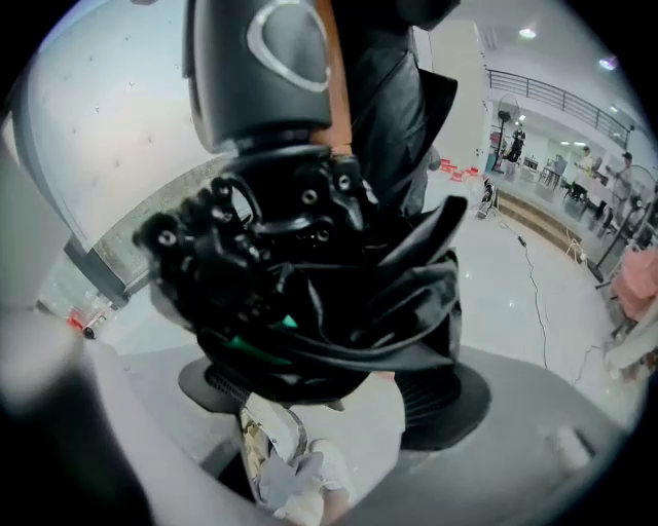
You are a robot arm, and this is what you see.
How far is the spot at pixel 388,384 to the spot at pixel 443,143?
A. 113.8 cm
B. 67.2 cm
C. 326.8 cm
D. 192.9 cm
D
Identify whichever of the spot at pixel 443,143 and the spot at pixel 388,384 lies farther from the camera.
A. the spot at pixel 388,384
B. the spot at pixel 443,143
B
